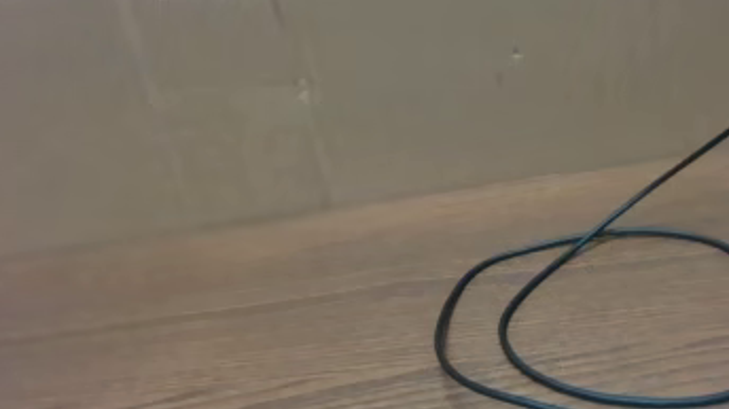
Relative to the camera, the spot at pixel <198, 242> sits at a depth of 668 millimetres.
Relative to the camera, the spot at pixel <58, 39> sits at a depth of 644 millimetres.
Relative to the camera, the spot at pixel <92, 217> sits at a depth of 718 millimetres.
Relative to the camera, the spot at pixel <109, 138> sits at a depth of 678 millimetres.
Relative to the camera, the spot at pixel <617, 39> sits at a depth of 564 millimetres.
Relative to the camera, the spot at pixel <575, 329> sits at a depth of 406 millimetres.
The picture puts the spot at pixel <289, 382> at a depth of 431 millimetres.
Going straight from the spot at pixel <58, 39> to the spot at pixel <109, 138> covers 99 millimetres.
